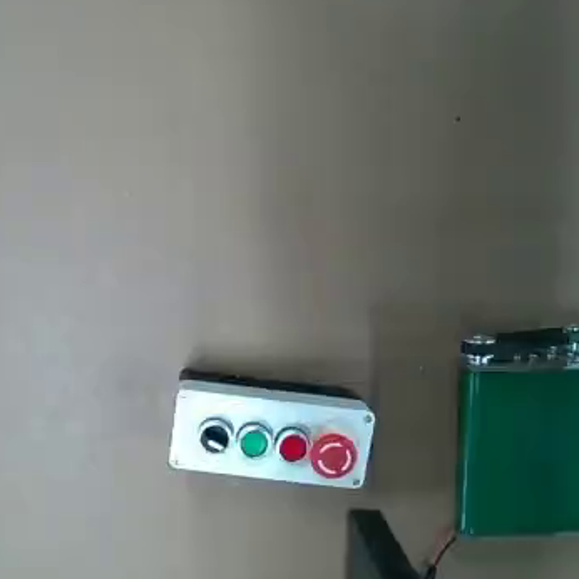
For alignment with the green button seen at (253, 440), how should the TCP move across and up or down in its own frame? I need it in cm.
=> 5 centimeters to the right and 11 centimeters down
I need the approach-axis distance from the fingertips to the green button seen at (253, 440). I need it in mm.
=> 381 millimeters
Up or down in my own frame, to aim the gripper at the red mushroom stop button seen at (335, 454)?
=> down
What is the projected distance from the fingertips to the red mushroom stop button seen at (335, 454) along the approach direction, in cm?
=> 37 centimeters
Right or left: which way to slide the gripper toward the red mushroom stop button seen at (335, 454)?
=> right
